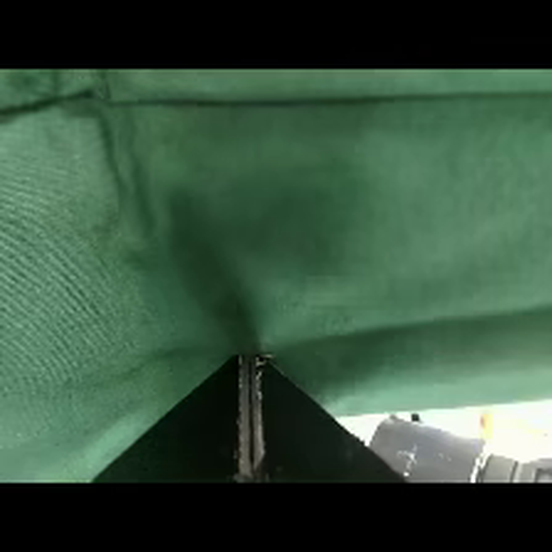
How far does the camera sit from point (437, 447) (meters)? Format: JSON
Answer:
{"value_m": 0.37}
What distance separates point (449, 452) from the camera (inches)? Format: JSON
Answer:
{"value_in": 14}
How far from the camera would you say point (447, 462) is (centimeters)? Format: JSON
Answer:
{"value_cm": 36}
